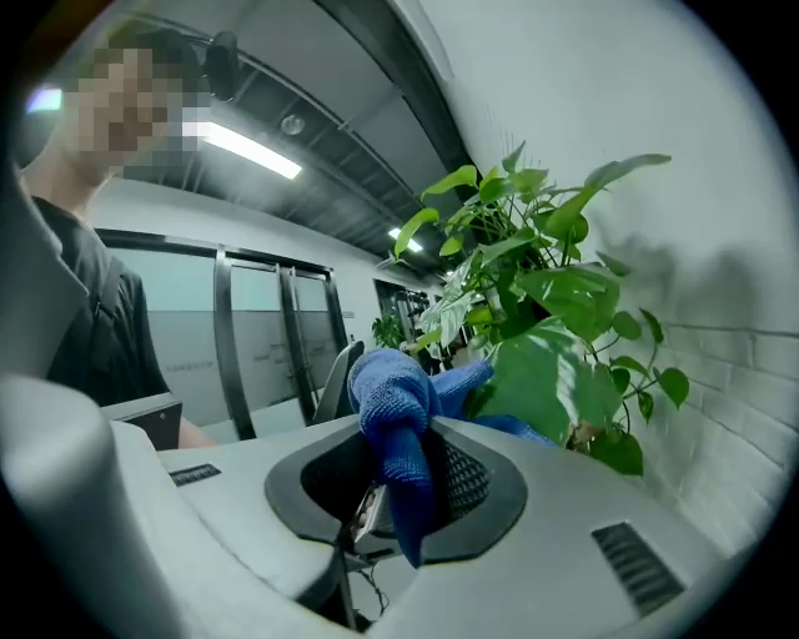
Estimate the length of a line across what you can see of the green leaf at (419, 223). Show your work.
Real size ≈ 14.3 cm
Edges: (395, 246), (435, 208)
Size in pixels = √((435 − 395)² + (246 − 208)²) = 55 px
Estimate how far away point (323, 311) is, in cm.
303.5
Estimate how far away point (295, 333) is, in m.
2.467
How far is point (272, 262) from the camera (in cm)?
235.6
